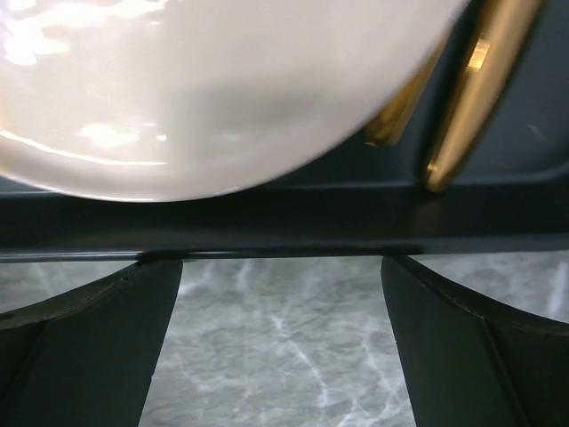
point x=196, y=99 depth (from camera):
10.8cm
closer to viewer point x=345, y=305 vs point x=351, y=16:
point x=351, y=16
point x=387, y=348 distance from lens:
18.2cm
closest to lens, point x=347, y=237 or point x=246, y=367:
point x=347, y=237
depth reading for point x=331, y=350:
18.4cm
